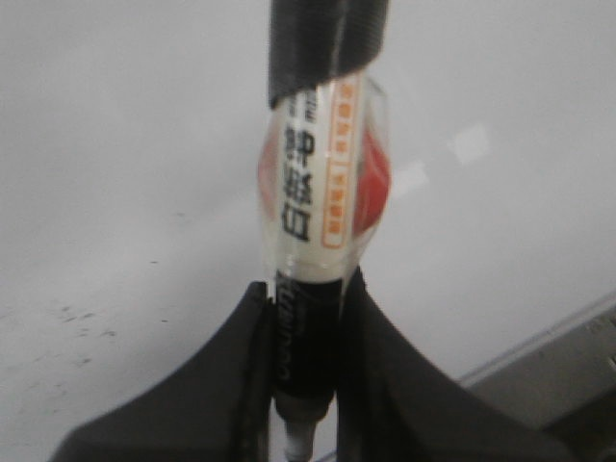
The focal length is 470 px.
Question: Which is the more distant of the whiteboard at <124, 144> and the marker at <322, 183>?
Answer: the whiteboard

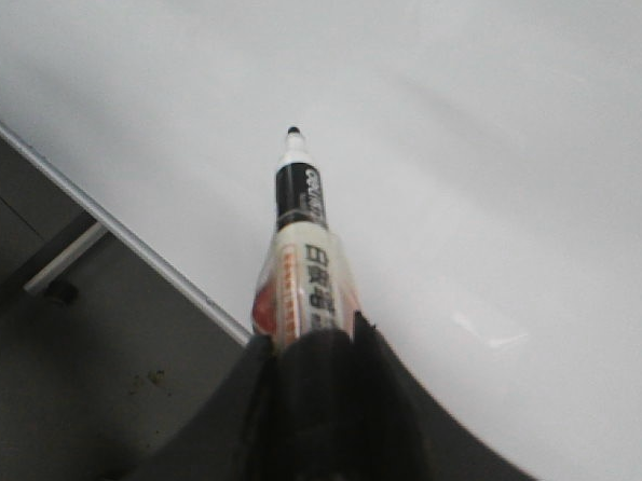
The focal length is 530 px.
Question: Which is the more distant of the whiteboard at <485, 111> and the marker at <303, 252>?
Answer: the whiteboard

